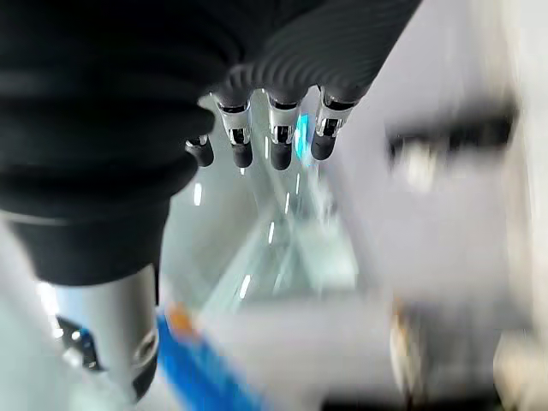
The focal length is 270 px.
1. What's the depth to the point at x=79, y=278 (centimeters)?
Around 5.4 cm
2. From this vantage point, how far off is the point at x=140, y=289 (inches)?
Around 2.6 in
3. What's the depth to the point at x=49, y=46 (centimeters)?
Around 3.8 cm
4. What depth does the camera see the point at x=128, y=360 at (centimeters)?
Around 7.1 cm
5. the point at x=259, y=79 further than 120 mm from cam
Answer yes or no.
No
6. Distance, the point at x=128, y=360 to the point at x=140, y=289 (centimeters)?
Around 2.1 cm
